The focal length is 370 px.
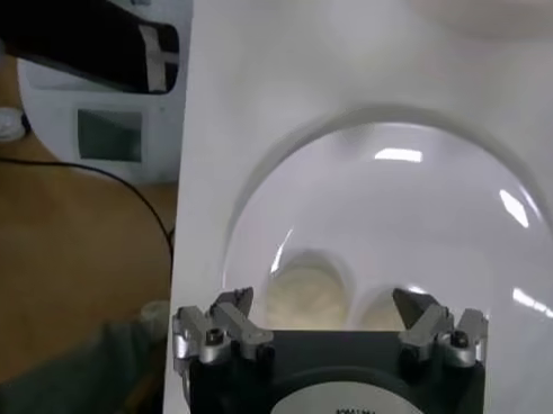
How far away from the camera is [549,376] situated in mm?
337

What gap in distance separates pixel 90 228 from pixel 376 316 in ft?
3.631

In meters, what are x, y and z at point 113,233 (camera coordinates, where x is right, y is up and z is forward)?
(-0.514, -0.084, 1.210)

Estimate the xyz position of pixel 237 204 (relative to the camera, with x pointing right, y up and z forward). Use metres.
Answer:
(-0.039, 0.003, 0.380)

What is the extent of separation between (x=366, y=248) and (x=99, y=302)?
1117 millimetres

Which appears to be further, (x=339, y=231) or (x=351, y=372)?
(x=339, y=231)

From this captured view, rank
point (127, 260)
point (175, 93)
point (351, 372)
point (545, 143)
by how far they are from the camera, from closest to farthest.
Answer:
point (351, 372), point (545, 143), point (175, 93), point (127, 260)

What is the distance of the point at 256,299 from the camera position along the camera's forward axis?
365 millimetres

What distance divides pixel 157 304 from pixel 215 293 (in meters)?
0.903

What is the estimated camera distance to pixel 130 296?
121.2 cm

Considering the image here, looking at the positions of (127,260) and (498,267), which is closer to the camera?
(498,267)

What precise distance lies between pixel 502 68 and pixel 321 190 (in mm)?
214

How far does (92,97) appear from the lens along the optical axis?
948mm

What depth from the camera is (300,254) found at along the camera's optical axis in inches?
14.39

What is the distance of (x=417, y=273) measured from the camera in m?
0.352

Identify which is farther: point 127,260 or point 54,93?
point 127,260

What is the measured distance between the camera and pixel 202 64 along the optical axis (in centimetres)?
38.5

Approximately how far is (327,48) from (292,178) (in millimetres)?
137

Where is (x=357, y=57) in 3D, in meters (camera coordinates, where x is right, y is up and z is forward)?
(0.081, 0.149, 0.361)

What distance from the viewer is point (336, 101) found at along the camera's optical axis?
36.5 centimetres

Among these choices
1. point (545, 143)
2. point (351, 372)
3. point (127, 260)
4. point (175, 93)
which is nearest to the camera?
point (351, 372)

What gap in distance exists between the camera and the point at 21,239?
1.260 m

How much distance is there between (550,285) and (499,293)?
45 mm
